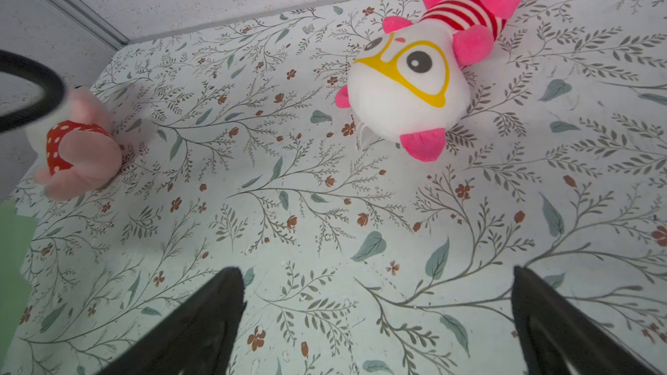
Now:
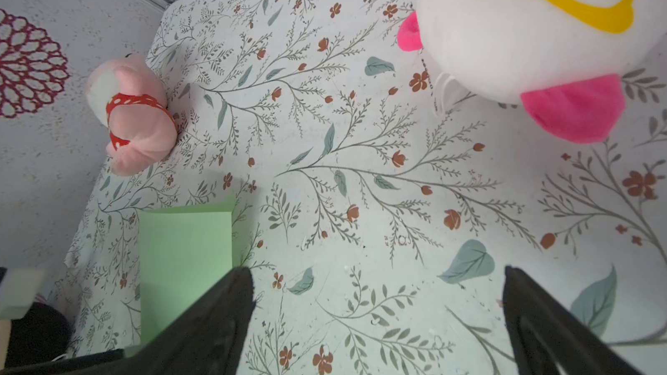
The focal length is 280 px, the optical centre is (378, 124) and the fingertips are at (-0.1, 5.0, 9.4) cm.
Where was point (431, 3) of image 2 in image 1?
[355, 81]
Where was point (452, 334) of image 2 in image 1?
[356, 295]
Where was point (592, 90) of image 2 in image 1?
[431, 135]
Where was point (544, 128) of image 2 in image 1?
[411, 155]
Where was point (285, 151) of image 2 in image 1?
[237, 177]
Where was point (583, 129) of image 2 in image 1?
[426, 155]
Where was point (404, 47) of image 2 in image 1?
[340, 106]
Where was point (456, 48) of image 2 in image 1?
[367, 108]
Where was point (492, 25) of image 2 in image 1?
[383, 97]
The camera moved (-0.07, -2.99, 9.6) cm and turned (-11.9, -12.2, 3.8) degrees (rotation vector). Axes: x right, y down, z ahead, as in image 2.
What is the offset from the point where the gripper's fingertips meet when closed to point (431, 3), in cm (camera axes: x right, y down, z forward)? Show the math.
Same point in image 1: (355, 81)
Lens distortion: small
Without the rotation = (355, 81) rotated by (11.9, 12.2, -3.8) degrees = (410, 18)
Shift in x = 410 - 431 = -21 px
Pixels from centre = 410 - 378 = 32 px
Depth = (focal length * move right - pixels from centre * move ahead) / shift = (280 * (-0.07) - 32 * 9.6) / (-21) = (-19.6 - 307.2) / (-21) = -326.8 / (-21) = 15.6 cm
Right of the camera ≈ 3.0 cm
Down from the camera ≈ -6.4 cm
From the fingertips = (right, down, depth) - fingertips = (3.0, -6.4, 15.6) - (-0.1, 5.0, 9.4) = (3.1, -11.4, 6.2) cm
Between the fingers? no
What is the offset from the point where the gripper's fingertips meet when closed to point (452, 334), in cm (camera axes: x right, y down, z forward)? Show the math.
Same point in image 1: (356, 295)
Lens distortion: small
Without the rotation = (356, 295) rotated by (11.9, 12.2, -3.8) degrees = (424, 223)
Shift in y = 223 - 334 = -111 px
Pixels from centre = 223 - 124 = 99 px
Depth = (focal length * move down - pixels from centre * move ahead) / shift = (280 * (-2.99) - 99 * 9.6) / (-111) = (-837.2 - 950.4) / (-111) = -1787.6 / (-111) = 16.1 cm
Right of the camera ≈ 4.3 cm
Down from the camera ≈ 11.4 cm
From the fingertips = (right, down, depth) - fingertips = (4.3, 11.4, 16.1) - (-0.1, 5.0, 9.4) = (4.4, 6.4, 6.7) cm
Between the fingers? no
